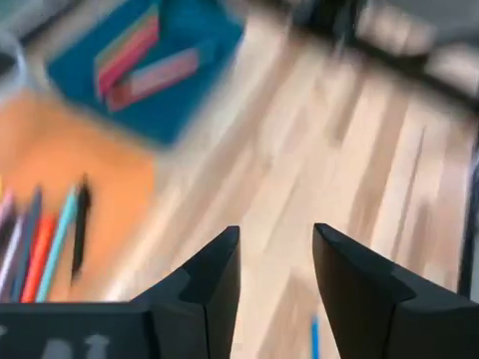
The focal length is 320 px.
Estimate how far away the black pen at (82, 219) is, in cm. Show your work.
Physical span ~ 12.1 cm
Endpoints: (78, 275), (86, 178)
Span in the image = sqrt((86 - 78)**2 + (275 - 178)**2) = 97 px
Depth = focal length * physical span / span in the image = 320 * 12.1 / 97 = 39.9 cm
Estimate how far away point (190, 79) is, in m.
0.526
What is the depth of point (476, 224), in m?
0.524
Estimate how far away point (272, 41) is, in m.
0.618
